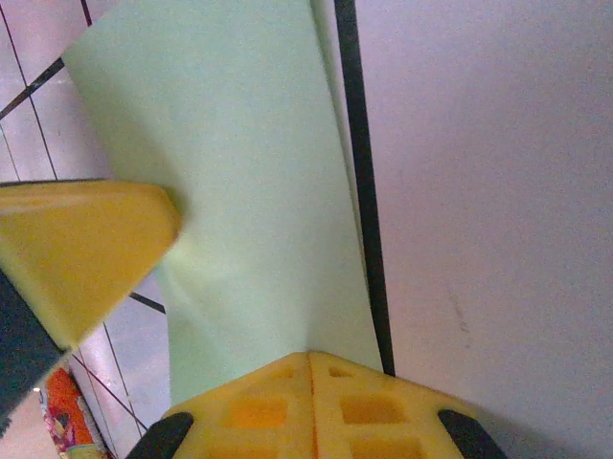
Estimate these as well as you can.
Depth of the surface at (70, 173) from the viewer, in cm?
roughly 17.4 centimeters
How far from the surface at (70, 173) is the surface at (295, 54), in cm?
roughly 15.3 centimeters
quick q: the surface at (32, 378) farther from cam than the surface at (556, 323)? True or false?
true
